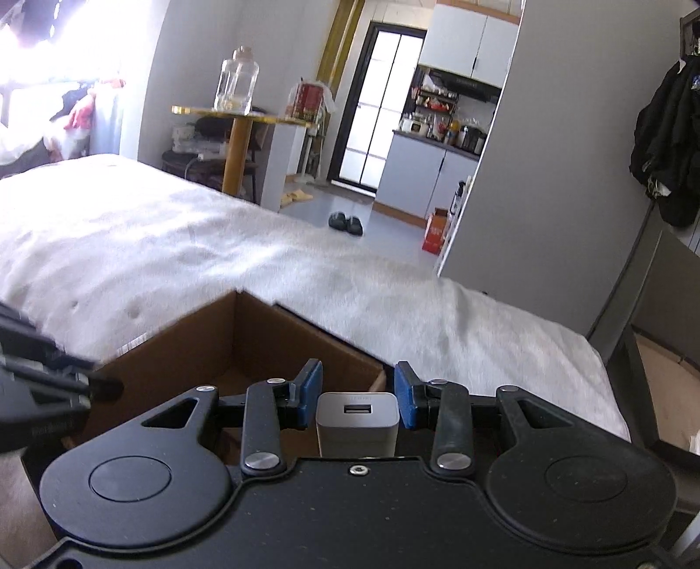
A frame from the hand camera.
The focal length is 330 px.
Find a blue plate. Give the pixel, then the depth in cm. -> blue plate not visible
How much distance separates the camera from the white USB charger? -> about 11.4 centimetres
